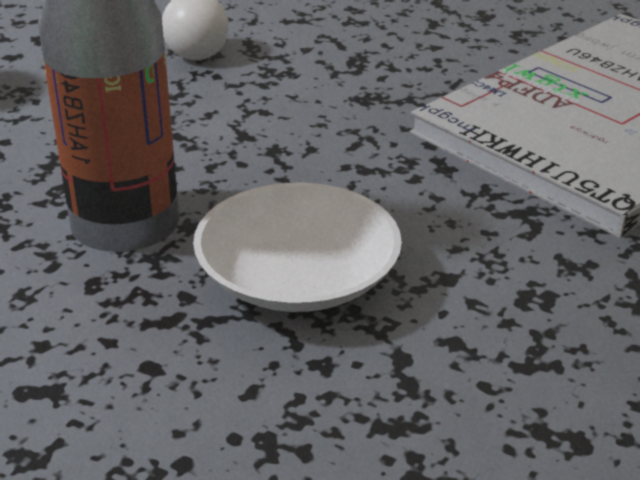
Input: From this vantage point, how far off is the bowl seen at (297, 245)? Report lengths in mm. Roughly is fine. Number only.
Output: 467
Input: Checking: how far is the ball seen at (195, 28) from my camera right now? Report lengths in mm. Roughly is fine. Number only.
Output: 603
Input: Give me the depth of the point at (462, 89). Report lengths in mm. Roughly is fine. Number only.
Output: 573
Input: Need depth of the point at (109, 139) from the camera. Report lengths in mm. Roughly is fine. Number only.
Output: 436
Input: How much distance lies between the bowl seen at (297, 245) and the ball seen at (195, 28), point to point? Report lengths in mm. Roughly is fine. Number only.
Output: 194
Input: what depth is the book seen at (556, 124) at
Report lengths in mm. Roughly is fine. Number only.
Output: 542
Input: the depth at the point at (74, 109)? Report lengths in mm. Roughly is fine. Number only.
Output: 430
